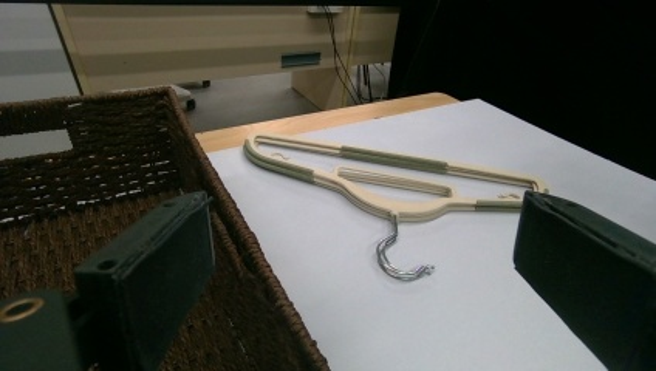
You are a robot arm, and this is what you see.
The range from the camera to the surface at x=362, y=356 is 25.3cm.
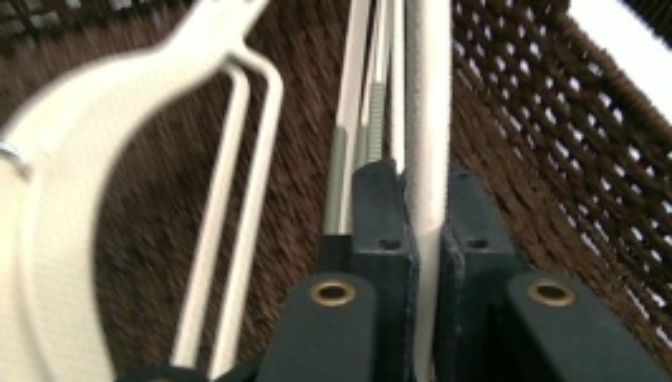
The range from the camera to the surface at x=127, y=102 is 18.5cm.
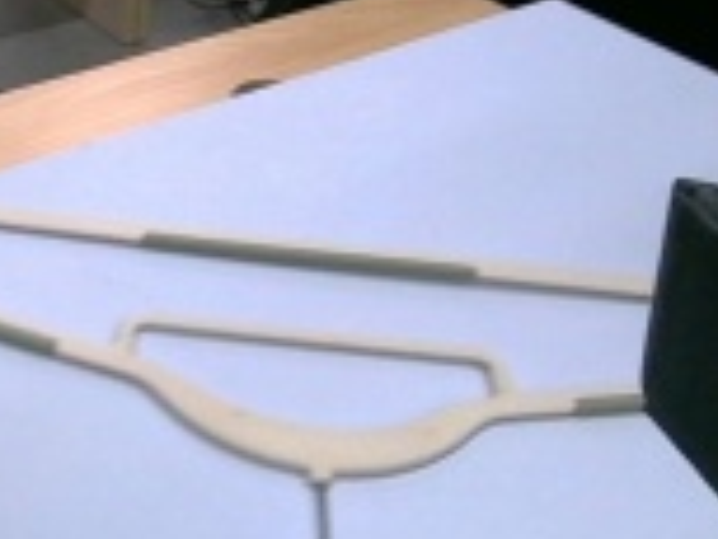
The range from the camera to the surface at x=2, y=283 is 41.1cm.
